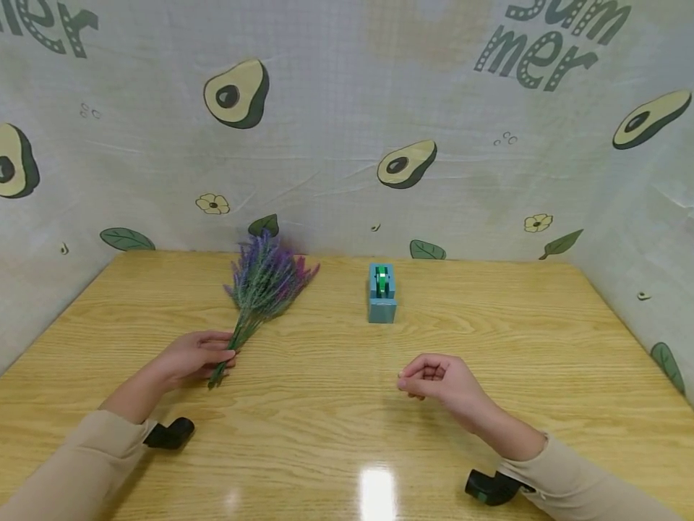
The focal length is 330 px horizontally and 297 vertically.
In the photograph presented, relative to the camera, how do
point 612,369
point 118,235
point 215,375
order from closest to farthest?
point 215,375, point 612,369, point 118,235

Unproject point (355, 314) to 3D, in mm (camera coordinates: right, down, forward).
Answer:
(15, 107, 592)

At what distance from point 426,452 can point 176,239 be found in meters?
0.624

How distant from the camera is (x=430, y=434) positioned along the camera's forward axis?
1.411ft

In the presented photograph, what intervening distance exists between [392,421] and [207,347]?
28.9 cm

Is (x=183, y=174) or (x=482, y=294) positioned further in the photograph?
(x=482, y=294)

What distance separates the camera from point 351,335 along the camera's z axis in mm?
557

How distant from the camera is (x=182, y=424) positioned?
16.09 inches

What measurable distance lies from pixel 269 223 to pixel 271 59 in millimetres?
315

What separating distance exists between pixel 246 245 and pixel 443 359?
1.596 ft

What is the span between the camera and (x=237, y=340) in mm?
527

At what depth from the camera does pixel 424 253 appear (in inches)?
28.29

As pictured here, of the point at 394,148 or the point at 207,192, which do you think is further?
the point at 207,192

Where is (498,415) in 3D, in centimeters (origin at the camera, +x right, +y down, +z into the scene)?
(16.1, 18.2, 34.0)

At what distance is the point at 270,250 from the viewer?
619 mm

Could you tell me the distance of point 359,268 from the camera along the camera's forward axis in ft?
2.318

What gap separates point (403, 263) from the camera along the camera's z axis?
71.6 cm

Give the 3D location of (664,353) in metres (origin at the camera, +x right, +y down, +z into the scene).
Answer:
(0.504, 0.165, 0.494)

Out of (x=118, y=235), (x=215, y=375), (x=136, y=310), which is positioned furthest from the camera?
(x=118, y=235)

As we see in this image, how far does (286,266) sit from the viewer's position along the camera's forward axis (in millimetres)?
645

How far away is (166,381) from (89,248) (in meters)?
0.413

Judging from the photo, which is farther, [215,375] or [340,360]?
[340,360]

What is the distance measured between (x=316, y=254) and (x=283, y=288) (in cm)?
15.7
